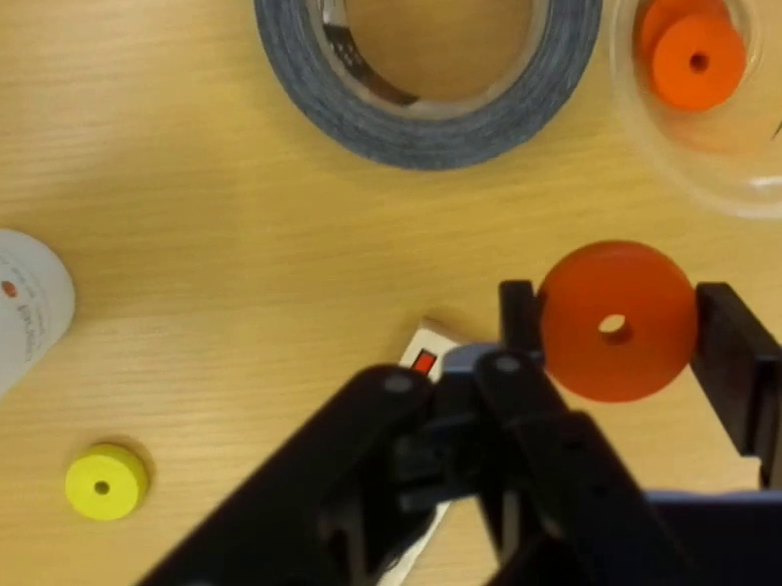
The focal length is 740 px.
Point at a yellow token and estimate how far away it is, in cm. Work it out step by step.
Location: (107, 482)
Edge pixels: (71, 465), (142, 500)
Size in pixels = sqrt((142 - 71)**2 + (500 - 465)**2) = 79 px
True size ~ 3.6 cm
Distance from the camera = focal length * true size / size in pixels = 740 * 3.6 / 79 = 33.7 cm
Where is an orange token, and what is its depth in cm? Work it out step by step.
Location: (616, 293)
Edge pixels: (610, 242), (626, 401)
Size in pixels = sqrt((626 - 610)**2 + (401 - 242)**2) = 160 px
True size ~ 3.6 cm
Distance from the camera = focal length * true size / size in pixels = 740 * 3.6 / 160 = 16.6 cm
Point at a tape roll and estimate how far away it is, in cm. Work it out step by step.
Location: (403, 130)
Edge pixels: (257, 17), (599, 17)
Size in pixels = 599 - 257 = 342 px
True size ~ 11.9 cm
Distance from the camera = focal length * true size / size in pixels = 740 * 11.9 / 342 = 25.7 cm
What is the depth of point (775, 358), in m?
0.129
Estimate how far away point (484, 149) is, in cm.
26.7
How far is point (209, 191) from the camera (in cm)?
32.2
